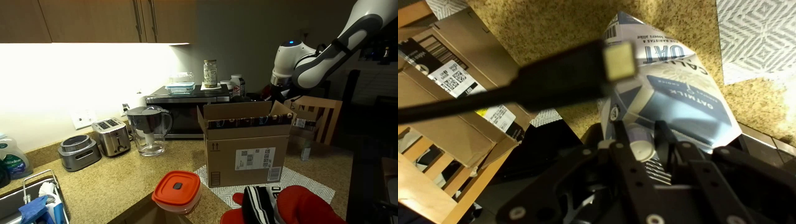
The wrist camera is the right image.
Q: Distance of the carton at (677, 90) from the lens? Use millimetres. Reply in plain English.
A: Measured from the camera, the carton at (677, 90) is 169mm away.
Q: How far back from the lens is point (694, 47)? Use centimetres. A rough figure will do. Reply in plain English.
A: In camera coordinates, point (694, 47) has a depth of 36cm.
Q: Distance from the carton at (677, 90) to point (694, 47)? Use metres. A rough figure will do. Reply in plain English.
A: The estimated distance from the carton at (677, 90) to point (694, 47) is 0.23m.
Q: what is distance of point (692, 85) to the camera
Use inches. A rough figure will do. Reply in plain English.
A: The depth of point (692, 85) is 7in.
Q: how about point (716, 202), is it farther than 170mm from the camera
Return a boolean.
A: False
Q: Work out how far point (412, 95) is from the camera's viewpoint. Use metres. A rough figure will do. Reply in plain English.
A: Point (412, 95) is at a depth of 0.48m.
